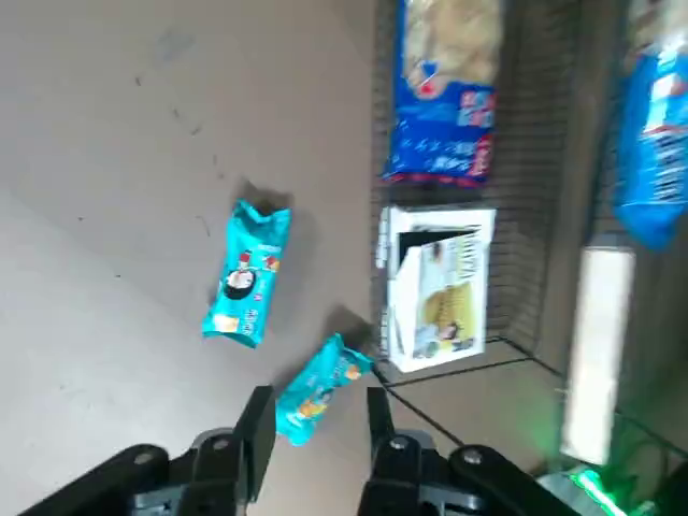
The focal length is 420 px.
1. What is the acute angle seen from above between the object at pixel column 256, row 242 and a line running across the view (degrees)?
74°
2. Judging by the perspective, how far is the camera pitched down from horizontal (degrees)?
68°
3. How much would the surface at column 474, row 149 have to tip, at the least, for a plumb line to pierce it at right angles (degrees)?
19°
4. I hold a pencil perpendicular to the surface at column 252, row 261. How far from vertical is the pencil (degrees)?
1°
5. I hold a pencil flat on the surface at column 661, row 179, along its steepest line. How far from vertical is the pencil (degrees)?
59°
